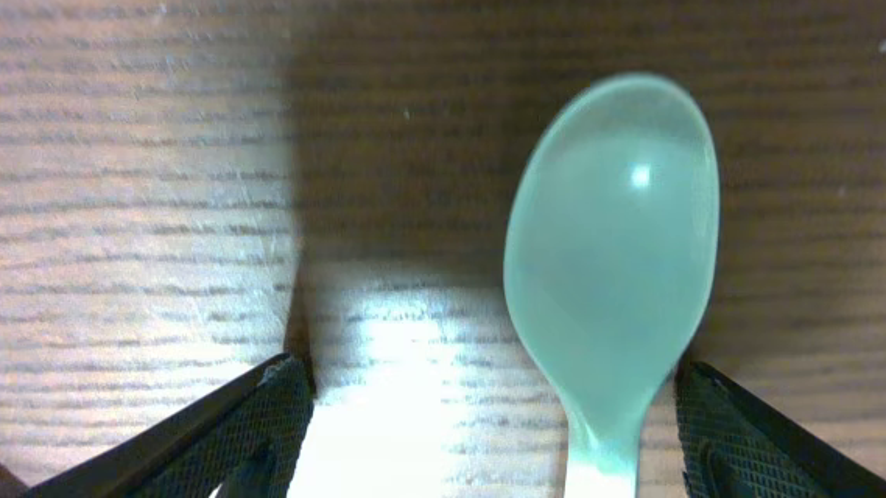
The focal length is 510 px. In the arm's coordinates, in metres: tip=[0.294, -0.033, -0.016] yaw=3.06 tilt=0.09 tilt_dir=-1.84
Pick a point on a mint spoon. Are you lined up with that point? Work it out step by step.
Mint spoon: at (612, 226)
Going straight down, the gripper lands at: (484, 396)
Error right in the picture ≈ 0.019 m
Error up in the picture ≈ 0.038 m
Picture right, in the arm's axes = (cos(yaw), sin(yaw)) = (cos(3.06), sin(3.06)) = (-0.997, 0.082)
Picture up, in the arm's axes = (-sin(yaw), cos(yaw)) = (-0.082, -0.997)
Move = error right × picture right + error up × picture up = 0.019 × (-0.997, 0.082) + 0.038 × (-0.082, -0.997) = (-0.022, -0.036) m
New position = tip + move = (0.294, -0.033) + (-0.022, -0.036) = (0.272, -0.069) m
Length of the move = √((-0.022)² + (-0.036)²) = 0.042 m
Lined up (within 0.02 m)? 0.042 ≥ 0.02, so no
